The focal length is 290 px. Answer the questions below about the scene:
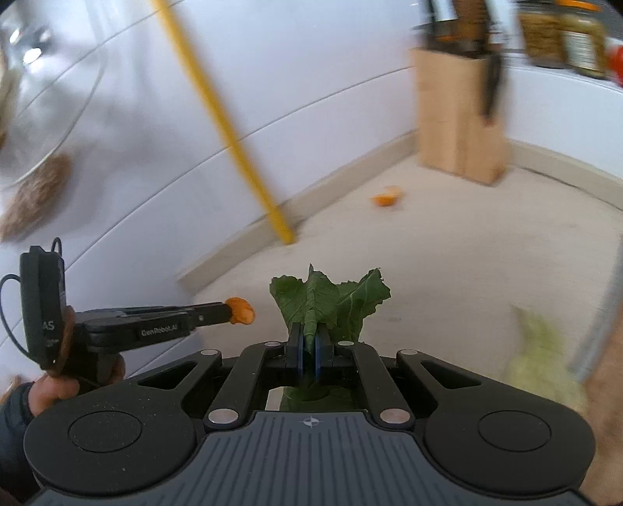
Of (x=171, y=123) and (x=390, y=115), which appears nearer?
(x=171, y=123)

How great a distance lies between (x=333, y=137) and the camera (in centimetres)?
45.0

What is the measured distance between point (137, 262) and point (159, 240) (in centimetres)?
5.1

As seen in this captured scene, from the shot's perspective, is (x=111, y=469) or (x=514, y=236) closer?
(x=111, y=469)

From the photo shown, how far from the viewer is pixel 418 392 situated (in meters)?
0.069

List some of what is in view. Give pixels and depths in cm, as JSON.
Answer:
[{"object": "green leaf", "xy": [330, 300], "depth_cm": 14.1}, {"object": "pale leaf scrap", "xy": [541, 351], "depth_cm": 19.3}, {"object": "peel", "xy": [241, 310], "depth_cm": 31.4}]

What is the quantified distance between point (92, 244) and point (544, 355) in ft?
1.877

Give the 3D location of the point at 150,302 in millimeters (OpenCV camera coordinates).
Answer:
(-274, 60, 427)

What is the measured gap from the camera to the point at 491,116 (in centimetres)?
32.2

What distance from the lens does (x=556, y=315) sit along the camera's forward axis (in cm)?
20.7

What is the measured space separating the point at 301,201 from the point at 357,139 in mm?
150

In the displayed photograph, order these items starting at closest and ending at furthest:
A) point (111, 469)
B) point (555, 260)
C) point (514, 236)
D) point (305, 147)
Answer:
point (111, 469)
point (555, 260)
point (514, 236)
point (305, 147)

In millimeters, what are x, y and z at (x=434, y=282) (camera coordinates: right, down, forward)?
(132, 18, 300)

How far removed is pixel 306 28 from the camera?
0.337 metres

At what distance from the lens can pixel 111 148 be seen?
303 mm

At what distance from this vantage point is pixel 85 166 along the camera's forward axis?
0.956 feet

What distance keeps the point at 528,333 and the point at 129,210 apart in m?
0.510

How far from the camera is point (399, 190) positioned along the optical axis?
0.416m
